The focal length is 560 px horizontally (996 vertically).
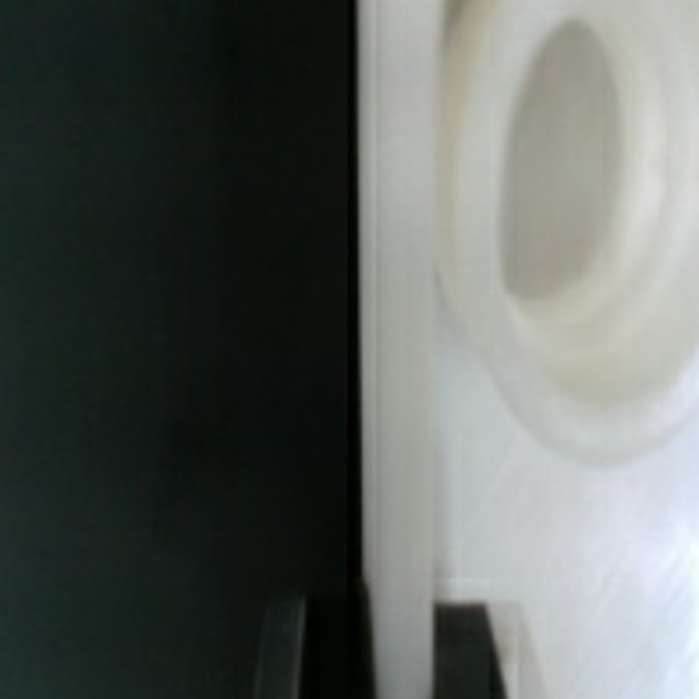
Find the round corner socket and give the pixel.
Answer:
[590, 186]

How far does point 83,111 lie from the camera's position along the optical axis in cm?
8.4

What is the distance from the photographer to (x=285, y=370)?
9.0cm

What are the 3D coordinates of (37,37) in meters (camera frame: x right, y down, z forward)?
(-0.046, -0.026, 0.082)

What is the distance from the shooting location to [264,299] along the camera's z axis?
0.291ft

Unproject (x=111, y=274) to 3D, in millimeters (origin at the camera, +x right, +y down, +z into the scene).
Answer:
(-37, -6, 87)

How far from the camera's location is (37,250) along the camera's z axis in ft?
0.283

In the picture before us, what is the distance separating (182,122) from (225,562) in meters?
0.041

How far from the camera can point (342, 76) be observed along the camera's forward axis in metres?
0.090

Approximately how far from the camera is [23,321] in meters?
0.088

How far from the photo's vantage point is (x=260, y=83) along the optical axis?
0.085 metres

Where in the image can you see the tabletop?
[573,487]

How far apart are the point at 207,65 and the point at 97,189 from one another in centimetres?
2.0

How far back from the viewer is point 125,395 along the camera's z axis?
90 mm

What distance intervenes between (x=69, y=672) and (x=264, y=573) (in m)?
0.035
